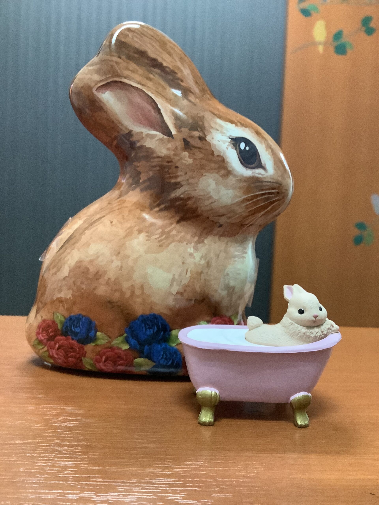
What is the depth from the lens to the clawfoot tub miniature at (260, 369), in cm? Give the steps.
Opposite edges: (178, 335), (341, 338)
True size across the view ≈ 5.4 cm
Apparent size = √((341 - 178)² + (338 - 335)²) = 163 px
Focal length ≈ 450 px
Depth = focal length × true size / apparent size = 450 × 5.4 / 163 = 14.9 cm
